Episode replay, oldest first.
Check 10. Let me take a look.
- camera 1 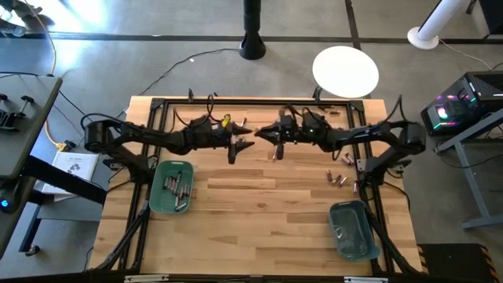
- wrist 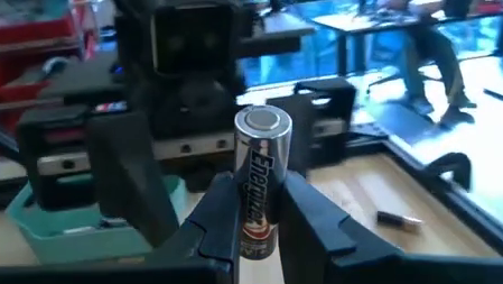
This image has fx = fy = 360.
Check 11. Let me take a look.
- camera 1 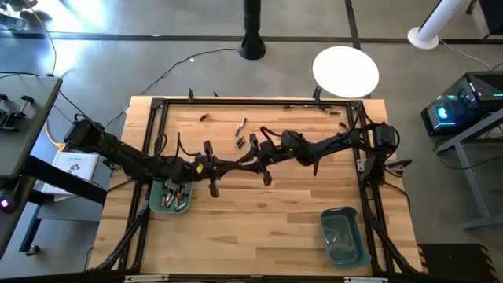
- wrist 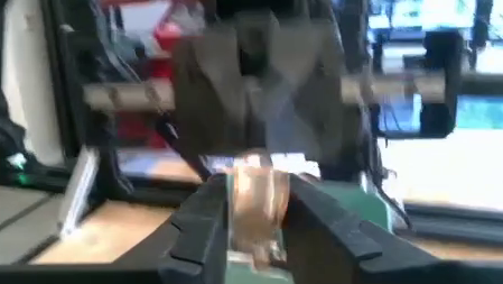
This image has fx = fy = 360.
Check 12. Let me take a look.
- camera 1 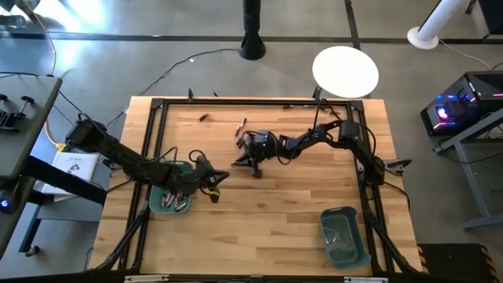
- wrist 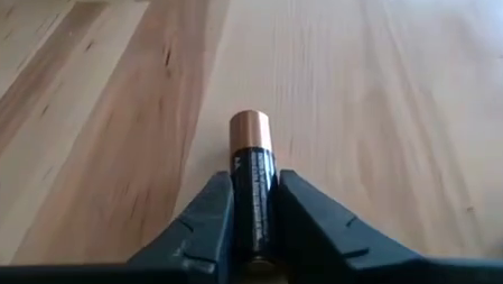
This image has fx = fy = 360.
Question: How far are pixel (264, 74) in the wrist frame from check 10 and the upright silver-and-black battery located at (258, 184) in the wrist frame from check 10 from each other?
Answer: Best guess: 324.5 cm.

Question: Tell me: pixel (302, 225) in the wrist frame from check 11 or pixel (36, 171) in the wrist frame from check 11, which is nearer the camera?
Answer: Pixel (302, 225) in the wrist frame from check 11 sits closer.

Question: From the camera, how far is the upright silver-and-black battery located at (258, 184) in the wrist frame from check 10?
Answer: Roughly 9.5 cm from the viewpoint.

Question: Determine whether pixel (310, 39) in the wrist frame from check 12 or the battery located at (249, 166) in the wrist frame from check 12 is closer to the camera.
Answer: The battery located at (249, 166) in the wrist frame from check 12, it seems.

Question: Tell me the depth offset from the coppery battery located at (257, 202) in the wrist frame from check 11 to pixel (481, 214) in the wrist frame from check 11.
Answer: Close to 40.9 cm.

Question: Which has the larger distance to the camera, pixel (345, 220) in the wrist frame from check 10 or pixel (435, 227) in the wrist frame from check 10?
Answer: The farther one is pixel (435, 227) in the wrist frame from check 10.

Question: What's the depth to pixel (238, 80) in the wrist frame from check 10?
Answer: Pixel (238, 80) in the wrist frame from check 10 sits about 21.4 cm away.

